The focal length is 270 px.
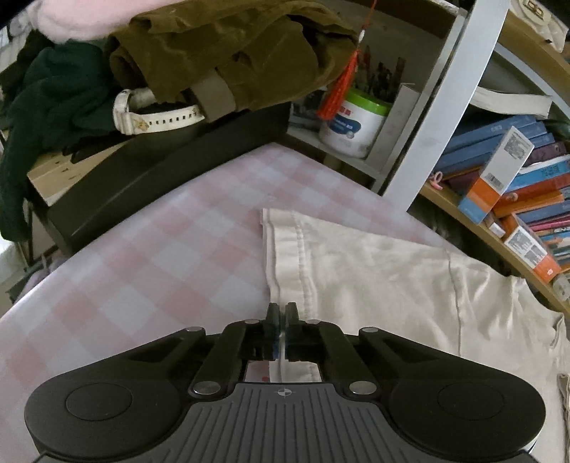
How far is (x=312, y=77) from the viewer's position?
0.235 meters

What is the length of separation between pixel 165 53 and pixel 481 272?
0.425m

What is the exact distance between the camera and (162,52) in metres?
0.170

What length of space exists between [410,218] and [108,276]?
0.328 metres

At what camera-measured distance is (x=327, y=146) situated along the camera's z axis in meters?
0.383

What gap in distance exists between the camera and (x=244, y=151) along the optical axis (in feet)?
0.952

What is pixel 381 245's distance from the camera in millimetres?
247

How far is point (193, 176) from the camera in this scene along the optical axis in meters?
0.233

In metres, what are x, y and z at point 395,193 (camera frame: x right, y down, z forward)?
(0.143, -0.067, 0.321)

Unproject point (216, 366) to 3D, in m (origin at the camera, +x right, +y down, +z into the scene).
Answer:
(-0.020, 0.035, 0.069)

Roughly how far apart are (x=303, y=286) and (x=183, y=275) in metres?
0.080

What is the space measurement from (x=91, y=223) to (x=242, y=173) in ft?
0.513

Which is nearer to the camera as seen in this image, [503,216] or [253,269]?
[253,269]

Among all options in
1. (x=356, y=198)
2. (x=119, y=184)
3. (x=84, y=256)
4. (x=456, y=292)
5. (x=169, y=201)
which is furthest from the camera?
(x=356, y=198)

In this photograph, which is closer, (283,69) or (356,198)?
(283,69)

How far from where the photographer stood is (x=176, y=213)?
19.4 cm

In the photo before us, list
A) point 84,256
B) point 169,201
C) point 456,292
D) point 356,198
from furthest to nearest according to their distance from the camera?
point 356,198, point 456,292, point 169,201, point 84,256

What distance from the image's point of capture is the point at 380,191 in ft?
1.109

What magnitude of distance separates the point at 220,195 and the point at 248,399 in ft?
0.637

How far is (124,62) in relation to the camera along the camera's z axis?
0.176 m

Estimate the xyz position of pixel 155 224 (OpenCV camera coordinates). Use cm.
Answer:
(-9.6, -1.5, 17.9)

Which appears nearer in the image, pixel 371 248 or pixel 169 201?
pixel 169 201

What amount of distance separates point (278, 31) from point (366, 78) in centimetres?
27.9
